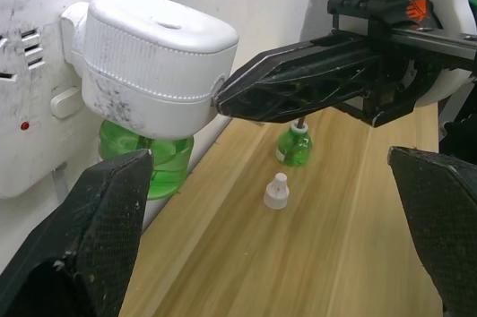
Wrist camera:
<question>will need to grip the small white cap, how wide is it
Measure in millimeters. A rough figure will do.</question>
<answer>About 26 mm</answer>
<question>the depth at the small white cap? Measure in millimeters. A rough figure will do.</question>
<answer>About 376 mm</answer>
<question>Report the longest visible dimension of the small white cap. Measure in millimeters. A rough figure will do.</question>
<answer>About 41 mm</answer>
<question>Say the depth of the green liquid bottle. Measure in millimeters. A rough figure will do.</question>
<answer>About 101 mm</answer>
